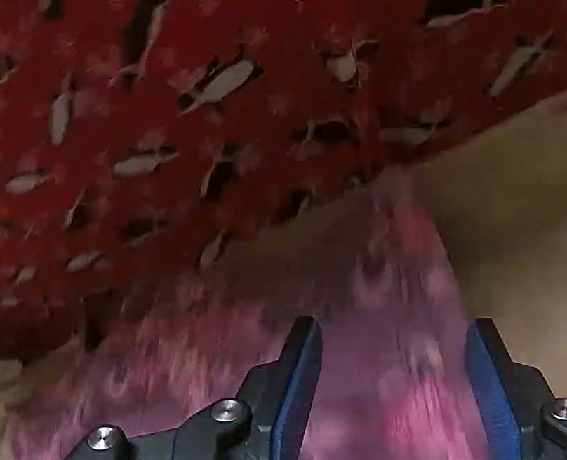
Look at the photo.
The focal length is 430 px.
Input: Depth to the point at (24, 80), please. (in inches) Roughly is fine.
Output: Approx. 9 in
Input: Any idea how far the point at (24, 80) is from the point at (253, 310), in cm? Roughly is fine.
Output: Approx. 20 cm
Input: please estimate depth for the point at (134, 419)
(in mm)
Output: Approx. 202 mm
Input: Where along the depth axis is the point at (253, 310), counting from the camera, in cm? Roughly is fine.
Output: Approx. 19 cm
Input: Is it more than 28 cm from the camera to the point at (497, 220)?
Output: No
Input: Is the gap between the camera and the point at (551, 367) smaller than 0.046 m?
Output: No
